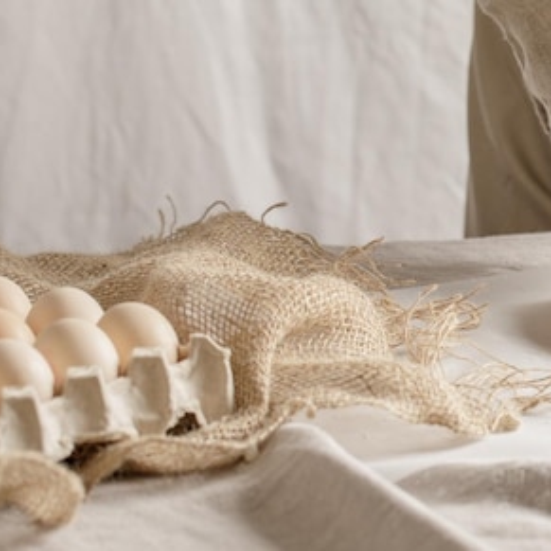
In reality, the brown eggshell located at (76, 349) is 4.4 centimetres wide.
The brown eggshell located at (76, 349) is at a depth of 129.2 centimetres.
